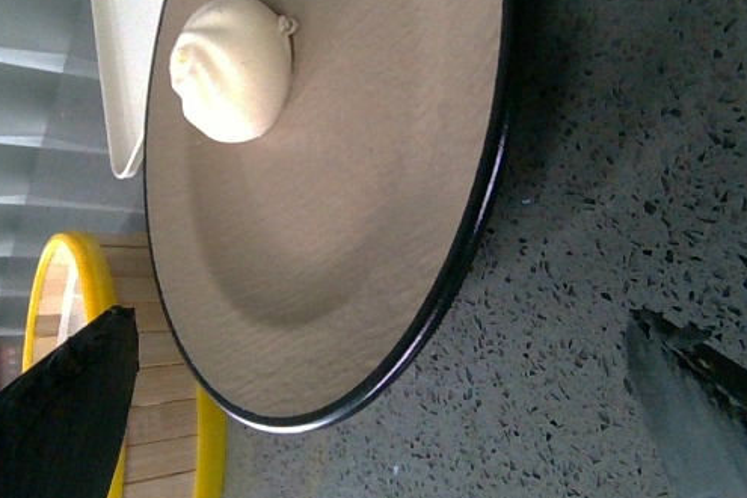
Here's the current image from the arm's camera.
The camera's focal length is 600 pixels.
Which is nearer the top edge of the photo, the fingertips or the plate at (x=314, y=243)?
the plate at (x=314, y=243)
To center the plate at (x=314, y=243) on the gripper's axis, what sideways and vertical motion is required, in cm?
left by 0.9, then down by 5.5
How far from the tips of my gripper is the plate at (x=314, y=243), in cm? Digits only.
11.6
